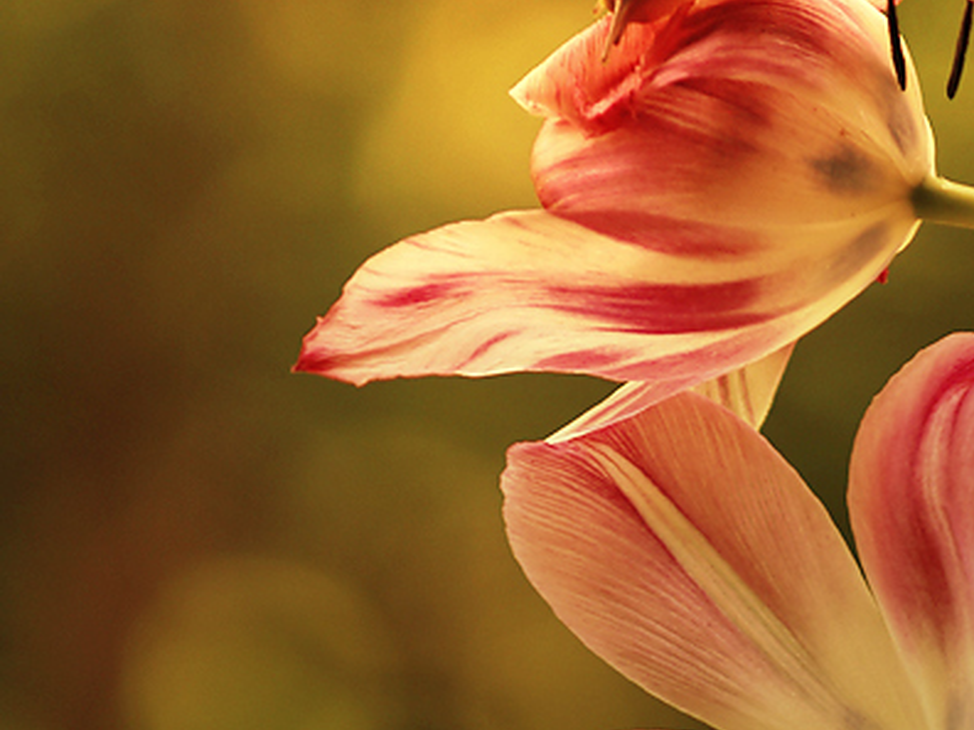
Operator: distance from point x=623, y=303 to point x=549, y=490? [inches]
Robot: Approx. 0.9 inches.
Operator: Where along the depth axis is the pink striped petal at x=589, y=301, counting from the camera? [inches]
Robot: Approx. 11.3 inches.
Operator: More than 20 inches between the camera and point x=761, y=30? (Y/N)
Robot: N.
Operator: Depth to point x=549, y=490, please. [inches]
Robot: Approx. 11.8 inches.
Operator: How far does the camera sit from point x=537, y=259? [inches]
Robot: Approx. 11.4 inches.
